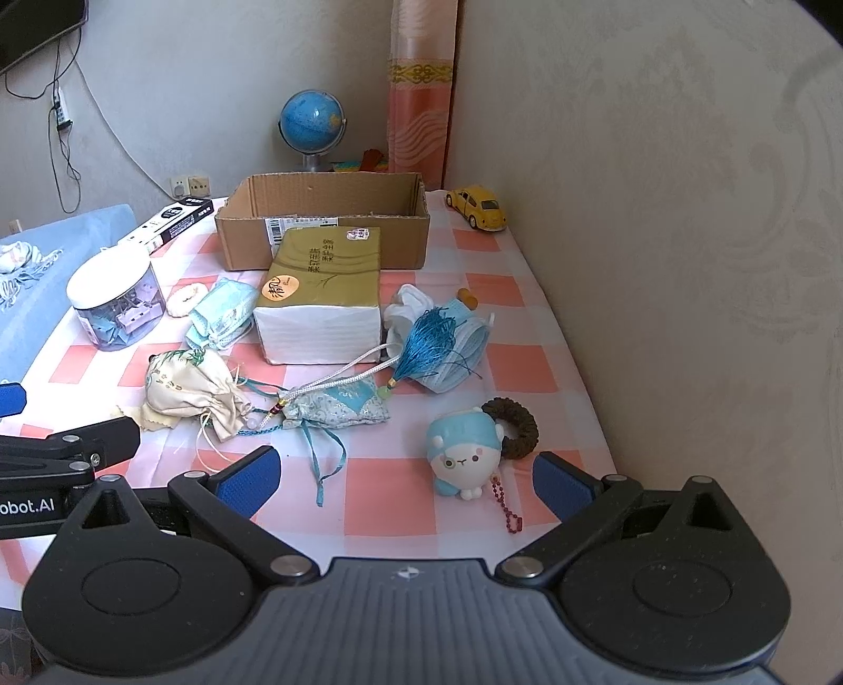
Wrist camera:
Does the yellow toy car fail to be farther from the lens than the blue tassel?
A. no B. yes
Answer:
A
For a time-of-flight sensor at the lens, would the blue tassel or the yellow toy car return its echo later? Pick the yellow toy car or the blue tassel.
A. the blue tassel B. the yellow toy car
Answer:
B
